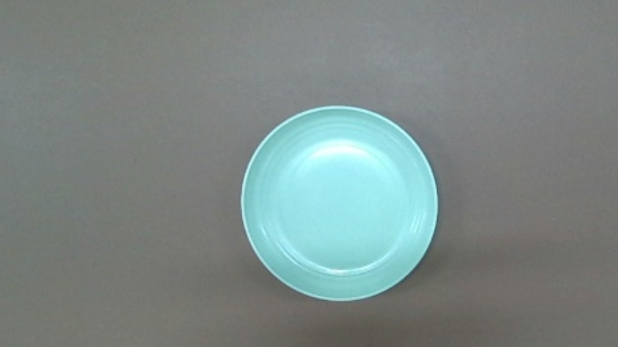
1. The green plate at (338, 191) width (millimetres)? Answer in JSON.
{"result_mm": 198}
